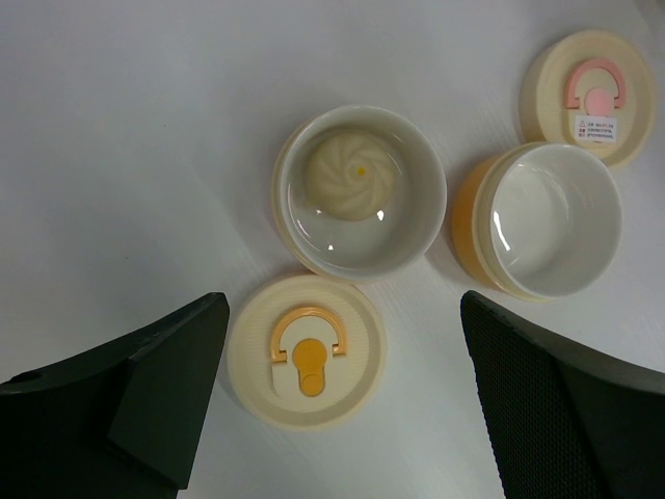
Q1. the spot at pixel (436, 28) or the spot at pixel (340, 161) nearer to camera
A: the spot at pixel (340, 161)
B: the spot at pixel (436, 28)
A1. A

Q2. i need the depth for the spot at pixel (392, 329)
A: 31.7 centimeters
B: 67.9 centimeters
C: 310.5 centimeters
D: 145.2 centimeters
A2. A

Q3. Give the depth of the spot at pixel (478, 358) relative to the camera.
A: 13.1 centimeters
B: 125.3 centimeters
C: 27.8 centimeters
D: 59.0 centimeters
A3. A

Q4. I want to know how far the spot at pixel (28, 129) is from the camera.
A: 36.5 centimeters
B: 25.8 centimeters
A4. B

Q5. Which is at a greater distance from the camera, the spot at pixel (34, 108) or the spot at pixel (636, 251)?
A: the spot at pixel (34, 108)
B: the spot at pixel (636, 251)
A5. B

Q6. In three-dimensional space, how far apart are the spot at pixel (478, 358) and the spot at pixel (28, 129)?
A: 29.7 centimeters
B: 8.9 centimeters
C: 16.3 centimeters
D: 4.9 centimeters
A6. A

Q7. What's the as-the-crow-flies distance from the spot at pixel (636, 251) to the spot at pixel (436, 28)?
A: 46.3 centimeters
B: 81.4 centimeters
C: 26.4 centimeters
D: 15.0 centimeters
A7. C

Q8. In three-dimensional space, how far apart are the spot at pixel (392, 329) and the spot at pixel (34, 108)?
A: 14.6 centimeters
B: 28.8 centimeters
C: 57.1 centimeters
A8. B

